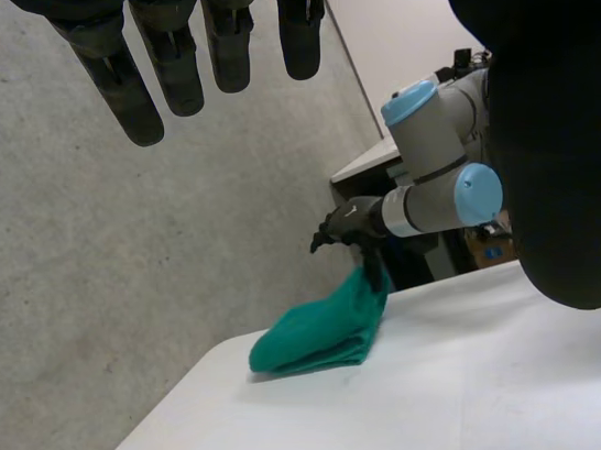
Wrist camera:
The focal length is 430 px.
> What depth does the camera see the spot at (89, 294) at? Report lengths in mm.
About 718 mm.
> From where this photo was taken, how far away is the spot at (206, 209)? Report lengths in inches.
Around 41.2 in.
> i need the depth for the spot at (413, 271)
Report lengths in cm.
Its depth is about 192.8 cm.
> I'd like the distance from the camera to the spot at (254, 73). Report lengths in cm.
Around 149.6 cm.
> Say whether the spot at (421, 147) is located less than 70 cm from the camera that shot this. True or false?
true
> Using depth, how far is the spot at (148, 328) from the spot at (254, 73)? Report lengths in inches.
About 39.5 in, straight-line.
